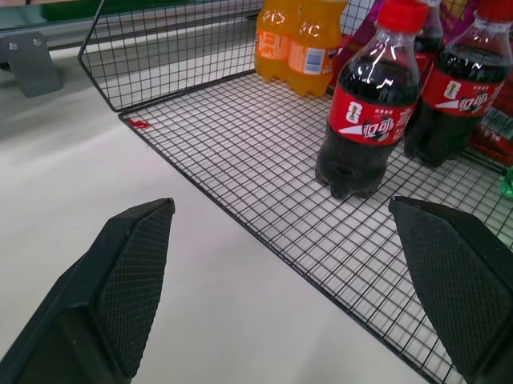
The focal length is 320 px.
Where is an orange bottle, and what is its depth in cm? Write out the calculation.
Pixel: (316, 42)
Edge pixels: (291, 42), (337, 50)
Size in the image = √((337 - 291)² + (50 - 42)²) = 47 px
Physical size ≈ 5.8 cm
Depth = focal length × physical size / size in the image = 320 × 5.8 / 47 = 39.5 cm
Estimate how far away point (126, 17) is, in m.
0.41
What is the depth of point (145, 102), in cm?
37.9
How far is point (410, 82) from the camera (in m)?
0.22
